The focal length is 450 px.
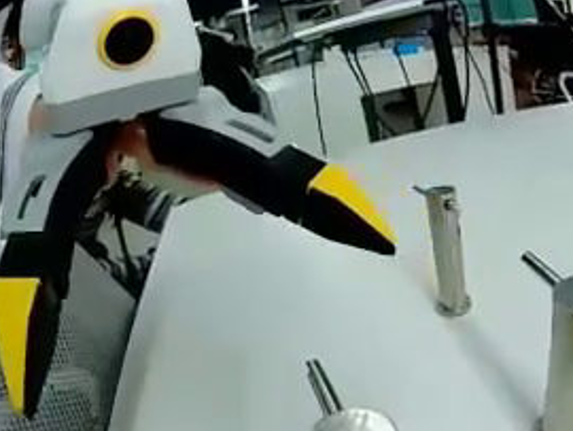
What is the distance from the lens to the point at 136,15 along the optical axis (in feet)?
0.569

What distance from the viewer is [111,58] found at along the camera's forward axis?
0.178 meters

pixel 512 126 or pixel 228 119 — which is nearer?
pixel 228 119

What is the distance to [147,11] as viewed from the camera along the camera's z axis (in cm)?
17.6

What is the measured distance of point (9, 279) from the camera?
5.27 inches

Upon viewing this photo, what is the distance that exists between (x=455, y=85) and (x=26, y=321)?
83.7cm

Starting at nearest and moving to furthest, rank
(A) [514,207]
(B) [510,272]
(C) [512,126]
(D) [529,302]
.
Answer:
(D) [529,302]
(B) [510,272]
(A) [514,207]
(C) [512,126]

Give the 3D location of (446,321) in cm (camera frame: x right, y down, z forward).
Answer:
(7.7, 5.0, 20.1)

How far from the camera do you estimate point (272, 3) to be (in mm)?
5082

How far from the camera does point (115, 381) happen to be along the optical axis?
26.1cm

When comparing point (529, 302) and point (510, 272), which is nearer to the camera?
point (529, 302)

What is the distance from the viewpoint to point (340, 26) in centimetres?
55.0

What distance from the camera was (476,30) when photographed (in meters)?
1.735

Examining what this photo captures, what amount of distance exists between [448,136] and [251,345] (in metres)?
0.388

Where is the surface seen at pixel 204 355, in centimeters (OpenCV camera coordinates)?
(-4.6, 7.4, 23.4)

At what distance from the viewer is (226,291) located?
0.975ft

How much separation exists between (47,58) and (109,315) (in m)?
0.193

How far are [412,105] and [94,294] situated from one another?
214.7 centimetres

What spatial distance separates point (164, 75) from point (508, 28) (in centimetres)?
177.3

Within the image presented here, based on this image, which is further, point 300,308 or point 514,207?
point 514,207

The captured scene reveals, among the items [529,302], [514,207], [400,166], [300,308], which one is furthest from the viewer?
[400,166]

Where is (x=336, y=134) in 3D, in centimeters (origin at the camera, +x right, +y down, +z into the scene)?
(21.1, -35.5, 194.0)

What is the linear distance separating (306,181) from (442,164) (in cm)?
26.6
